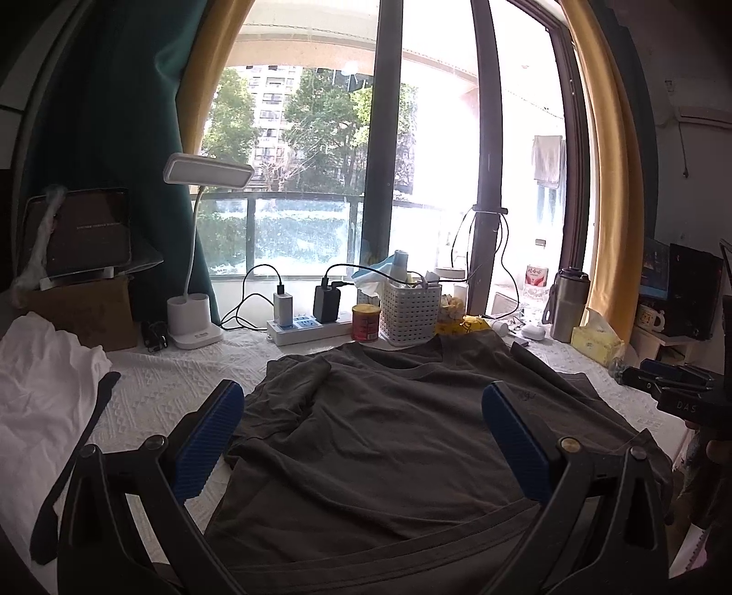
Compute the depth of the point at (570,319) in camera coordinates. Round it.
52 centimeters
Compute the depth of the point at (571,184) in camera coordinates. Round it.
86 centimeters
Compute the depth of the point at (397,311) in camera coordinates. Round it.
51 centimeters
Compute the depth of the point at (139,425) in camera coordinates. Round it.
23 centimeters
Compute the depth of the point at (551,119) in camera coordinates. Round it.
134 centimeters
